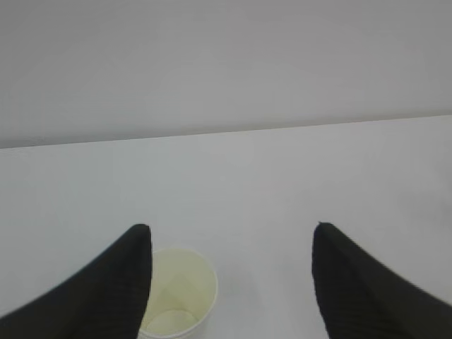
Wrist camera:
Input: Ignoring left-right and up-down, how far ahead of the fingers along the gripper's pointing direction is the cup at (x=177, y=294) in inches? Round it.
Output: About 6 inches.
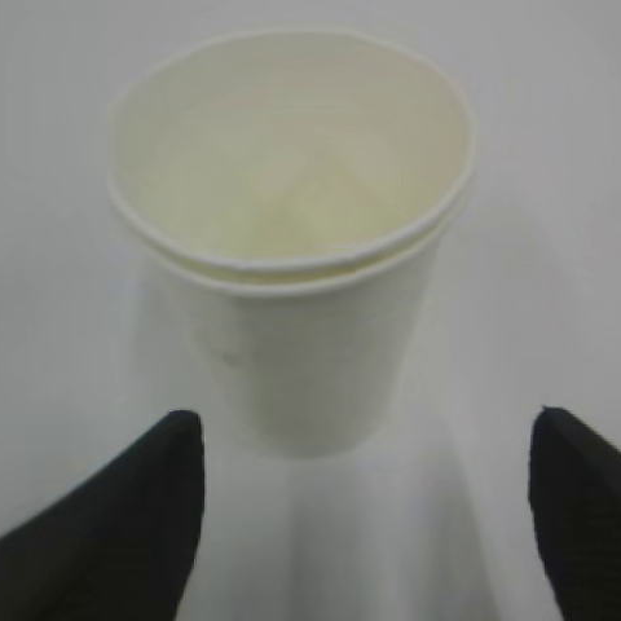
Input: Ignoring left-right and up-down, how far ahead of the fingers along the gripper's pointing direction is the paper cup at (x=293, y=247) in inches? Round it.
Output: About 3 inches.
